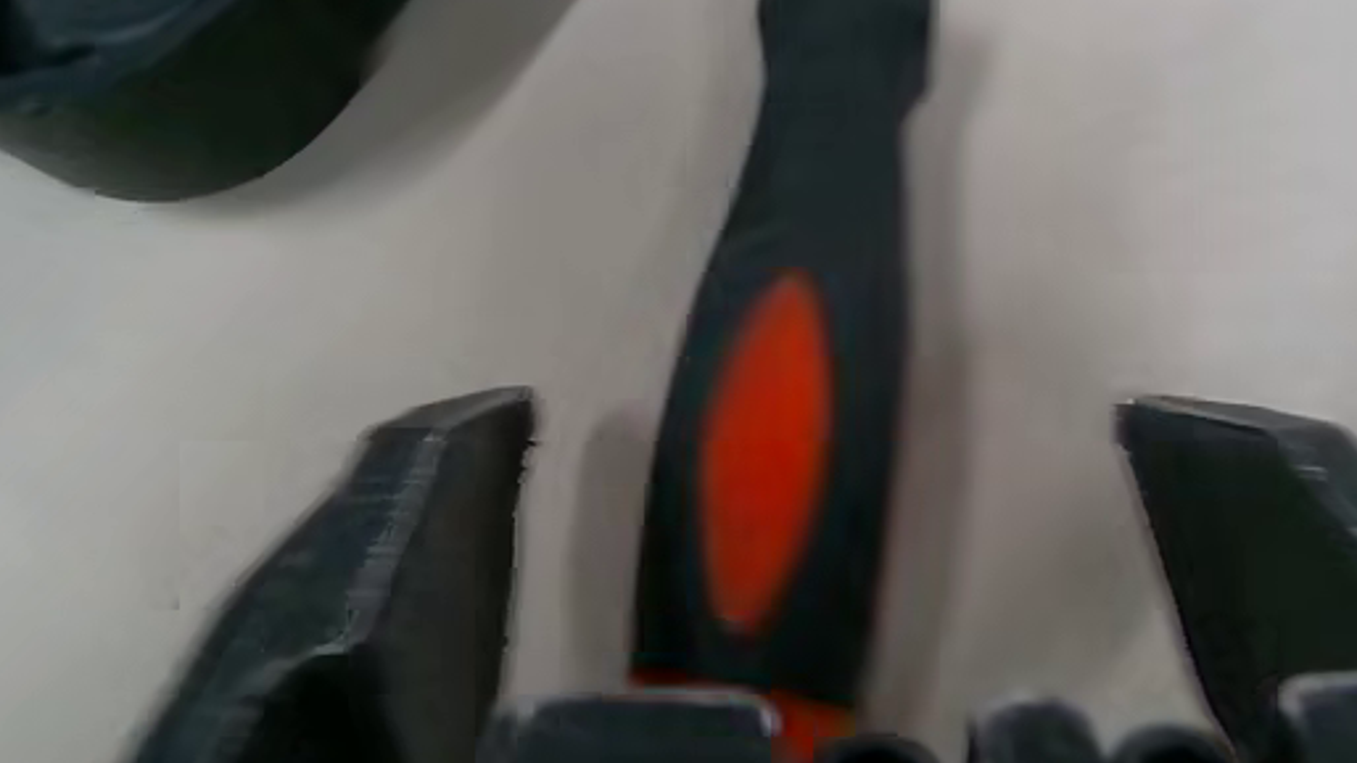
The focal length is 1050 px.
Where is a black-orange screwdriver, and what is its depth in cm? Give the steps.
Position in the image: (774, 458)
Edges: (716, 249), (907, 275)
Size in pixels = sqrt((907 - 716)^2 + (275 - 249)^2) = 193 px
Actual size ≈ 2.1 cm
Depth = focal length * actual size / size in pixels = 1050 * 2.1 / 193 = 11.4 cm
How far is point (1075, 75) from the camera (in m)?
0.122
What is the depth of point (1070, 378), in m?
0.110
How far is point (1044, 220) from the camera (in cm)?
11.6
